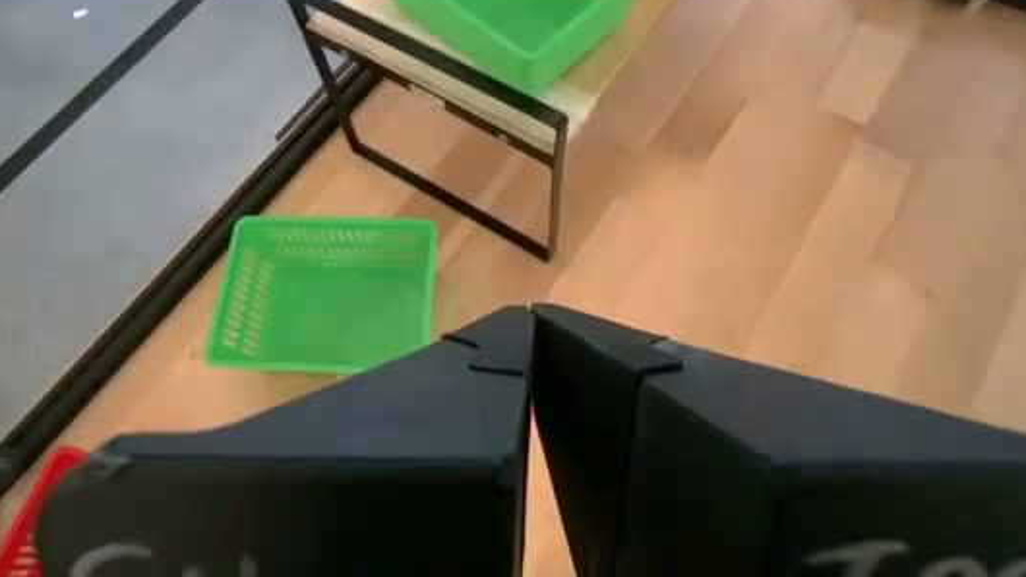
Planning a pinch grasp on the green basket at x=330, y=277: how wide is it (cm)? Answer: Measured across, the green basket at x=330, y=277 comes to 15.6cm.
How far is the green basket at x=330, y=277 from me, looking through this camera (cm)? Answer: The green basket at x=330, y=277 has a depth from the camera of 50.7cm.
